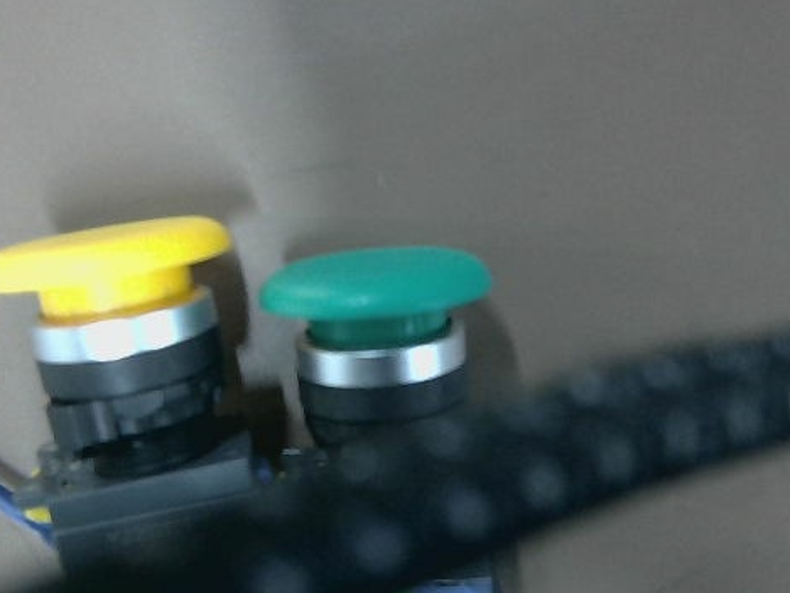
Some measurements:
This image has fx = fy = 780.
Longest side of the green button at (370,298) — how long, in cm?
3.8

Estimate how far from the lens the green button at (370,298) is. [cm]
12.5

